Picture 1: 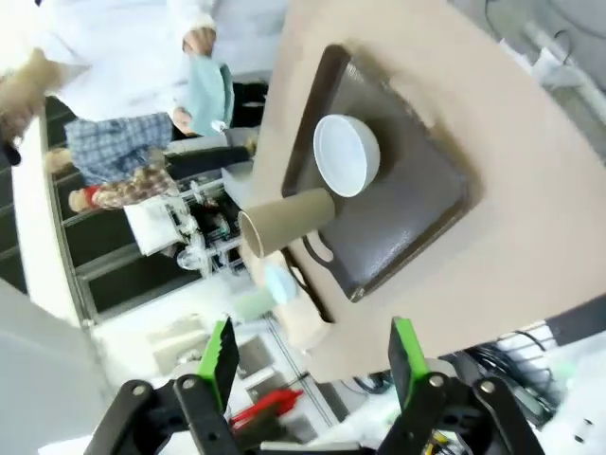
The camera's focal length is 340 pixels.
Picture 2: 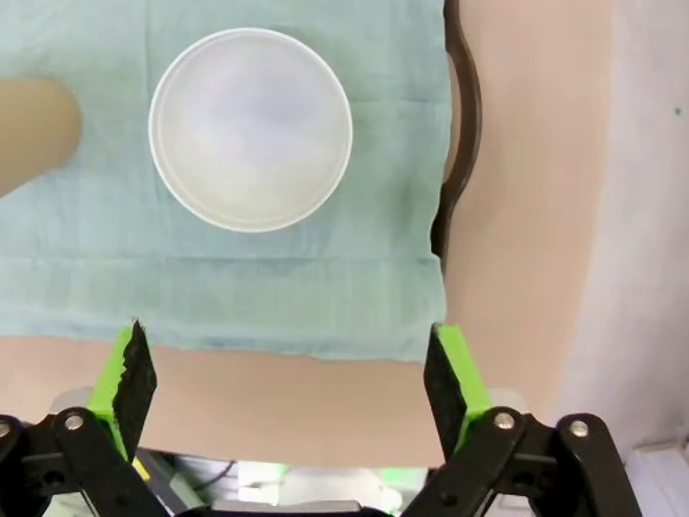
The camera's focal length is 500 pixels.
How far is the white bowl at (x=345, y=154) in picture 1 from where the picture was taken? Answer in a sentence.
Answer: From where the picture was taken, the white bowl at (x=345, y=154) in picture 1 is about 50.0 cm away.
